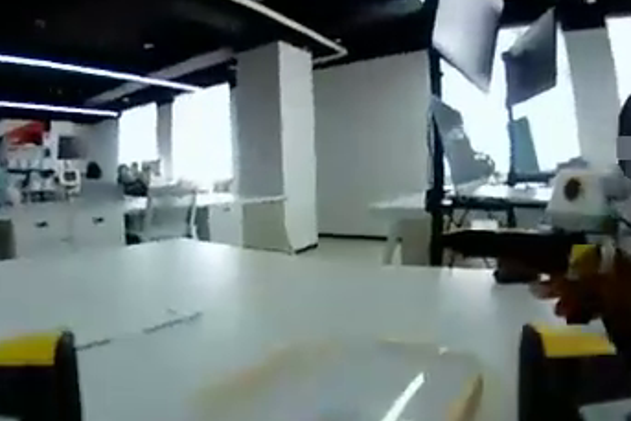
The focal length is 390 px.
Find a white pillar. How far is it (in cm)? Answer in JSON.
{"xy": [273, 96], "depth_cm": 466.7}
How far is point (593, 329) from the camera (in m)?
0.352
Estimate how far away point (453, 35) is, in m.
0.838
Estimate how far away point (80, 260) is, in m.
0.902
